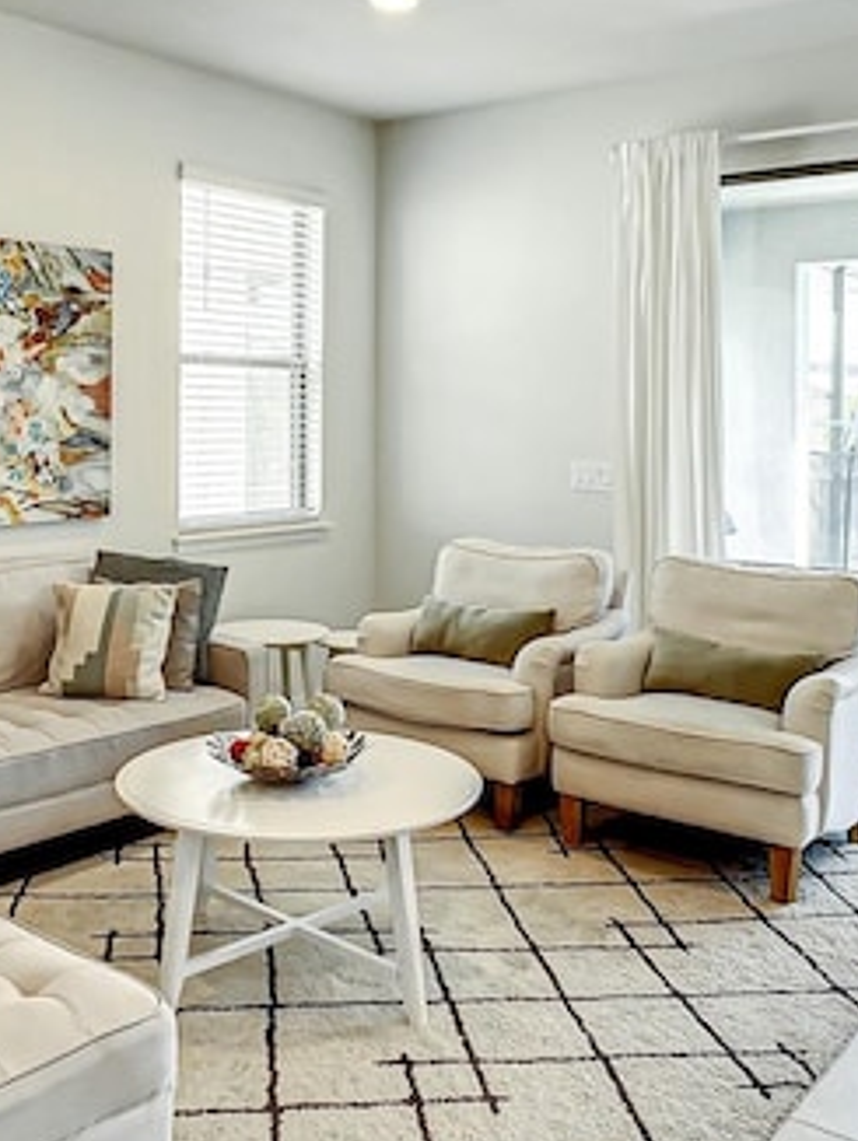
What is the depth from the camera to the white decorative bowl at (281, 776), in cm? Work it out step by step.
Edge pixels: (209, 750), (365, 747)
Physical span across the view ≈ 36.6 cm
Span in pixels = √((365 - 209)² + (750 - 747)²) = 156 px
Focal length ≈ 1240 px
Distance from the camera = focal length × physical span / span in pixels = 1240 × 36.6 / 156 = 290.9 cm
